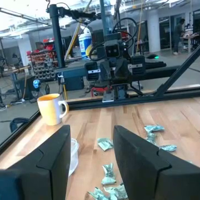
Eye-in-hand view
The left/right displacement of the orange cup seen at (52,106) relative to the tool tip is 8.0 cm left.
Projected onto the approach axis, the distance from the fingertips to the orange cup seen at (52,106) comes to 39.0 cm.
